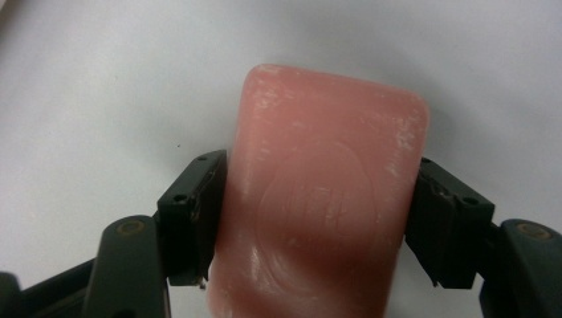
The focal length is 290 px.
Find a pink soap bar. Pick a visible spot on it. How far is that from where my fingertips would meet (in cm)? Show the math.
Where the fingertips would meet: pixel (303, 175), depth ≈ 11.2 cm
Pink soap bar: pixel (326, 155), depth ≈ 6.8 cm
Forward = object depth - fingertip depth = 6.8 - 11.2 = -4.4 cm
Right of the fingertips ≈ 0.2 cm
Down from the fingertips ≈ -0.7 cm
Total distance = sqrt(forward^2 + right^2 + down^2) = sqrt((-4.4)^2 + 0.2^2 + (-0.7)^2) = 4.5 cm
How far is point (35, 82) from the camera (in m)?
0.108
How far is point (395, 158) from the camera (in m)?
0.068
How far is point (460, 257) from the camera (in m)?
0.066
